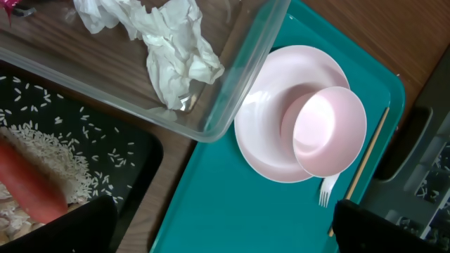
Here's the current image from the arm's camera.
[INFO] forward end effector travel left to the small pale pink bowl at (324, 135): 24 centimetres
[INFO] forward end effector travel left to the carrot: 10 centimetres
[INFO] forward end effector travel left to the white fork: 21 centimetres
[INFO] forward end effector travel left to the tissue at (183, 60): 19 centimetres
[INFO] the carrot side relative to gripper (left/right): left
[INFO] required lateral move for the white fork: right
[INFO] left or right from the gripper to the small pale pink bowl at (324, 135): right
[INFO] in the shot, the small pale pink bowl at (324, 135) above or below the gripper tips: above
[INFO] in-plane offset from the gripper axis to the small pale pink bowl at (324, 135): right 15 centimetres, down 9 centimetres
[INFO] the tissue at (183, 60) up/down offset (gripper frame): up 3 centimetres
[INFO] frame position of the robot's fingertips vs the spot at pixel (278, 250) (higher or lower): higher
